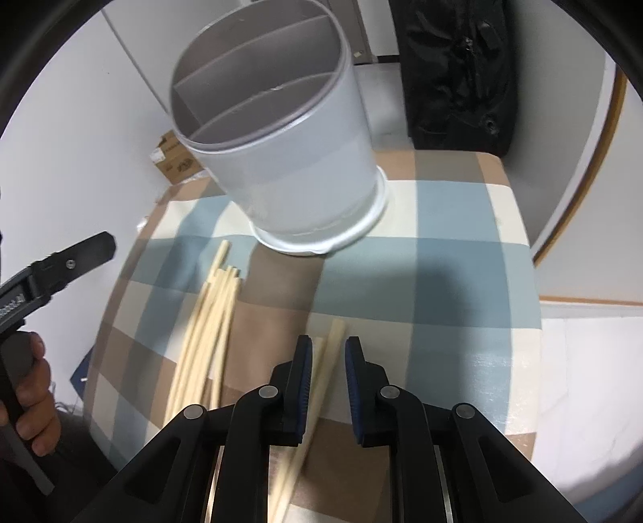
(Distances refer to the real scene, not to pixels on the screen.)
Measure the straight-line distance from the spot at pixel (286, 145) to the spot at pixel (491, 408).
Going straight from the spot at pixel (286, 145) to the spot at pixel (491, 408) covers 7.0 in.
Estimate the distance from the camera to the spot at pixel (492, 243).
The depth of the spot at pixel (492, 243) is 5.5 in.
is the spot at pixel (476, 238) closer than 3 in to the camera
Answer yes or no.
No
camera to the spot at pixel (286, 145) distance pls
The spot at pixel (286, 145) sits 4.3 in from the camera.
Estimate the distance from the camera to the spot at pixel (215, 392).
The spot at pixel (215, 392) sits 5.7 in from the camera.
